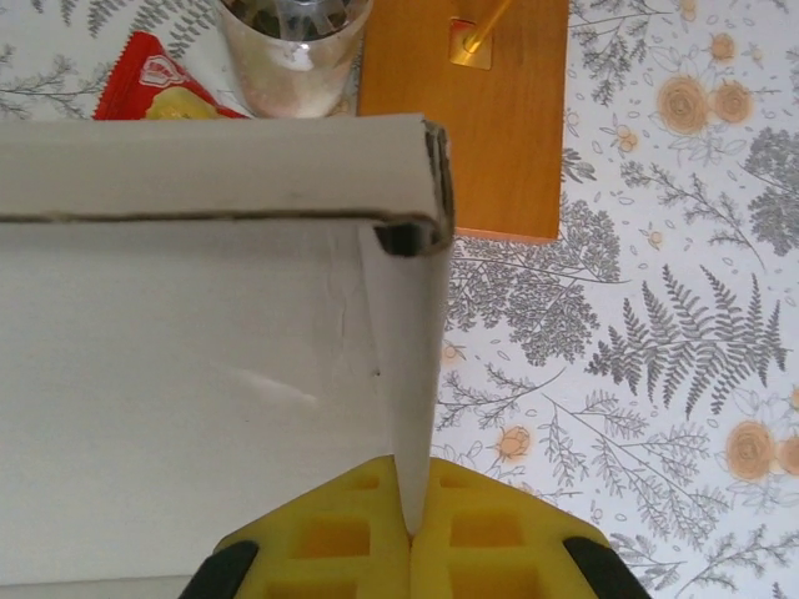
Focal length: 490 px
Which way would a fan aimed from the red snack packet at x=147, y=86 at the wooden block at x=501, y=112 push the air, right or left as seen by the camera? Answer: right
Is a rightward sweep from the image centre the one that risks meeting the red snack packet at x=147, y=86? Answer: no
